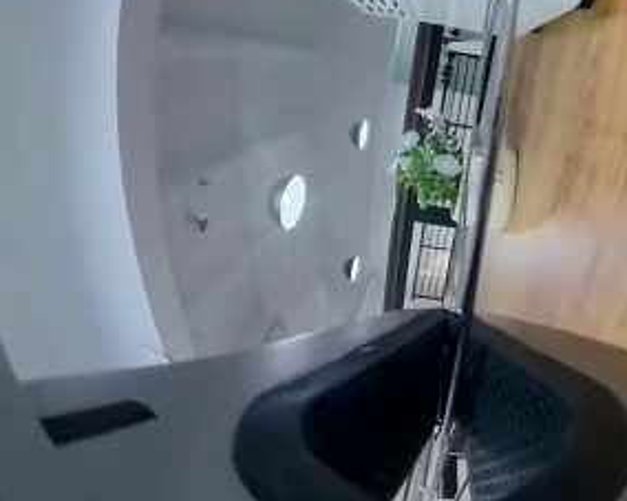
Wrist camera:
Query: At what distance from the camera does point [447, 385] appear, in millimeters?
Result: Roughly 103 millimeters from the viewpoint.
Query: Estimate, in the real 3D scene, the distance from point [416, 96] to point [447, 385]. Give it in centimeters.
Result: It comes to 98.2 centimeters.
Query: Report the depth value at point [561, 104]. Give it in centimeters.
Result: 23.5 centimeters, roughly.
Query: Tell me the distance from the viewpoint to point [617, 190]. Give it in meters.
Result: That's 0.146 meters.
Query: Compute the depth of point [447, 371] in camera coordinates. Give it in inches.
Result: About 4.1 inches from the camera.
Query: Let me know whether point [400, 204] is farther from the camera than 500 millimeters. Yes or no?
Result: yes
